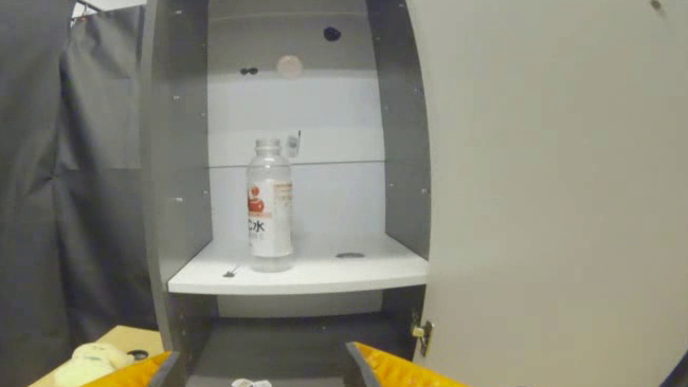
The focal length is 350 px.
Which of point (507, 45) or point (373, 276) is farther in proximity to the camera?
point (373, 276)

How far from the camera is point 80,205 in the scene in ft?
2.745

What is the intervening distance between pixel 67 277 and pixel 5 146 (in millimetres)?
550

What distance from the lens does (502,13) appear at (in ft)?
0.752

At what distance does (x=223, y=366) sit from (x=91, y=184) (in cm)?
79.8

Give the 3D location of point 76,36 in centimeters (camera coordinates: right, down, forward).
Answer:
(-98.2, -70.3, 86.1)

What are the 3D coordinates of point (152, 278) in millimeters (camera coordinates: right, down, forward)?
(-225, 123, 351)

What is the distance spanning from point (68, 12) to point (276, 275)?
1419 mm

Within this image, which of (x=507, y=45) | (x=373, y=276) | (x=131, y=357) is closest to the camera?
(x=507, y=45)

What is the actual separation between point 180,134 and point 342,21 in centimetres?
46.5

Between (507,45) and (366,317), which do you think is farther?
(366,317)

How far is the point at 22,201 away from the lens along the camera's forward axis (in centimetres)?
66.6

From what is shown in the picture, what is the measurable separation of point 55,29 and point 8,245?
93.6cm

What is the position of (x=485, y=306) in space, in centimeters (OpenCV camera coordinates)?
(14.4, 12.2, 29.4)

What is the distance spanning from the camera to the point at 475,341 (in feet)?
0.973

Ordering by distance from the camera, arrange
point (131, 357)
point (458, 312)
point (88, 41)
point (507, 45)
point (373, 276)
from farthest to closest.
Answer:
1. point (88, 41)
2. point (131, 357)
3. point (373, 276)
4. point (458, 312)
5. point (507, 45)

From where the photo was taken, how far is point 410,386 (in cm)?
10.9

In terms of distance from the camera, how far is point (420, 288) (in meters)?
0.465

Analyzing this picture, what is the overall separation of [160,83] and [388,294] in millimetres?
581

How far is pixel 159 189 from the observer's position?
0.364 metres

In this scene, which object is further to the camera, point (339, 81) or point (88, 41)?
point (88, 41)

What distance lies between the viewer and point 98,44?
0.893m

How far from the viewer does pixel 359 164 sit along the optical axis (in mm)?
679
